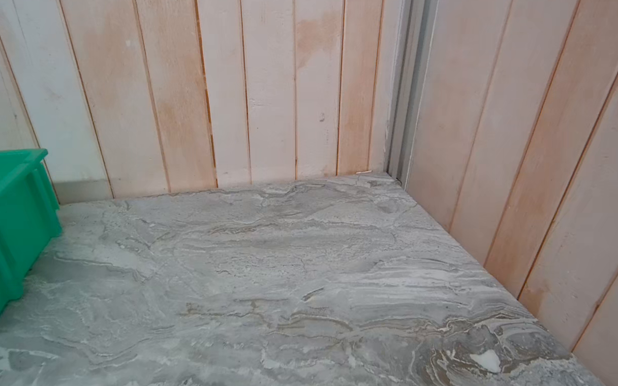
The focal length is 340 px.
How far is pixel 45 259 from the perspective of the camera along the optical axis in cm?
34.3

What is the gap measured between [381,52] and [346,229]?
0.259m

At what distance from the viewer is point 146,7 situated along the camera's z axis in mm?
417

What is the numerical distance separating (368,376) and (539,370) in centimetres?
12.8

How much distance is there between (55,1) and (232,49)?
0.183 m

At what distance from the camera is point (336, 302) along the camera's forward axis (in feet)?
0.963

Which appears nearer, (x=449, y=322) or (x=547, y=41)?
(x=449, y=322)

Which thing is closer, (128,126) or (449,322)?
(449,322)

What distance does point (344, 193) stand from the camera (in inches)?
18.25

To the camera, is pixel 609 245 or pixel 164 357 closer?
pixel 164 357

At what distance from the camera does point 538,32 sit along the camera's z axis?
322mm

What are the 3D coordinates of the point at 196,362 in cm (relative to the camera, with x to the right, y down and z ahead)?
(-8.0, 11.6, 24.3)

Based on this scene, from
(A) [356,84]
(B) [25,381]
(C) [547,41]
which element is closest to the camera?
(B) [25,381]

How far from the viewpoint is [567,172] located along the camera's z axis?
30.1cm

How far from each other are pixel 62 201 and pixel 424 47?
1.721 ft

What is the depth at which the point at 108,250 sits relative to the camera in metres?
0.356

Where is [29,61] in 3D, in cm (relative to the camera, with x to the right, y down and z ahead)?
(-30.9, -13.6, 40.9)

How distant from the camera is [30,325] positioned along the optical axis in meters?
0.273

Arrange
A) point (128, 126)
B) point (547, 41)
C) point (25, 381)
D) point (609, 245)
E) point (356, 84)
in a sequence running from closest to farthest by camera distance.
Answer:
1. point (25, 381)
2. point (609, 245)
3. point (547, 41)
4. point (128, 126)
5. point (356, 84)

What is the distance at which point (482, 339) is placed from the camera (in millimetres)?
259

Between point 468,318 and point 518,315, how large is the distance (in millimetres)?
46

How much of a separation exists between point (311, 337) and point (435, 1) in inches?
16.77

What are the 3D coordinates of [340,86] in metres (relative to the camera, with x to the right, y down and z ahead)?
(0.047, -0.143, 0.504)
